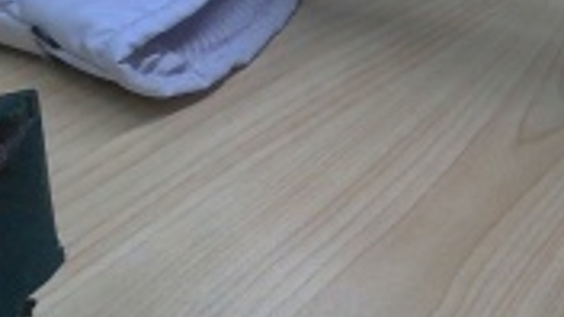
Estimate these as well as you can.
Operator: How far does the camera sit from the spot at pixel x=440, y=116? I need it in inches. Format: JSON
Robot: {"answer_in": 8.4}
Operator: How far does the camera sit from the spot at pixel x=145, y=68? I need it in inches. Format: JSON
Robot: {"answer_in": 7.9}
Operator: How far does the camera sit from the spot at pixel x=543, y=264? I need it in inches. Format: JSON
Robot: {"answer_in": 6.7}
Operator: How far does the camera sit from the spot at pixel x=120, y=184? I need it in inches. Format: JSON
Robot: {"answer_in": 7.4}
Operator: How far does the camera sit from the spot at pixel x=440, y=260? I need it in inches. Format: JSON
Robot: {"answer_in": 6.7}
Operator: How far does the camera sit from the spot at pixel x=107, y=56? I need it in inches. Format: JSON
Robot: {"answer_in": 7.6}
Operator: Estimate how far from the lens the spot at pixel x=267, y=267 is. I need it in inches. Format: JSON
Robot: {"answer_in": 6.6}
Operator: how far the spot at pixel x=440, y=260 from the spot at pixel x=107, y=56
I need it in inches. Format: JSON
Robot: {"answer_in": 4.1}
